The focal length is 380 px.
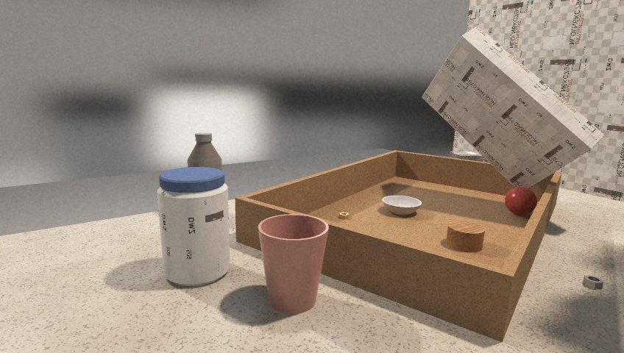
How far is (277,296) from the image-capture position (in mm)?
429

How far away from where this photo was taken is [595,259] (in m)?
0.588

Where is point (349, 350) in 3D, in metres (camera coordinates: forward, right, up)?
(0.376, 0.037, -0.172)

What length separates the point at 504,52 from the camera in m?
0.707

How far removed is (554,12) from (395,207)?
0.700 m

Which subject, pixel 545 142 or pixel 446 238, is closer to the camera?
pixel 446 238

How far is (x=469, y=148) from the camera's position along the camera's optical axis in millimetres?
1216

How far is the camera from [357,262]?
0.484 m

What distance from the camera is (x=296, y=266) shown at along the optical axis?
0.409 metres

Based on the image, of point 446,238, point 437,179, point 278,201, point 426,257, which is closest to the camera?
point 426,257

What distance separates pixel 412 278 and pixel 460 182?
598 millimetres

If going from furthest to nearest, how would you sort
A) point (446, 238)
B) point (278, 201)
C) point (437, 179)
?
point (437, 179) → point (278, 201) → point (446, 238)

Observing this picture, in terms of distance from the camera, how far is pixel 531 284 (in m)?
0.509

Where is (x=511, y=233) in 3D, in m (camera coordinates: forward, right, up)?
(0.678, 0.356, -0.102)

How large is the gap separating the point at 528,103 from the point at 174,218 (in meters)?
0.621

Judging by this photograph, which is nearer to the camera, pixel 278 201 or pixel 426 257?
pixel 426 257

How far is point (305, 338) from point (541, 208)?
0.430 m

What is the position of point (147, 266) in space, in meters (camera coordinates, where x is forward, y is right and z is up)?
(0.533, -0.231, -0.126)

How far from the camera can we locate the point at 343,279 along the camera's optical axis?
1.651 ft

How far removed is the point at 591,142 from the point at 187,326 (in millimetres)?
683

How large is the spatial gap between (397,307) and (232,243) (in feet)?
0.943

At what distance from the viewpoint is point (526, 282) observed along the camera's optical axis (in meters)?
0.514
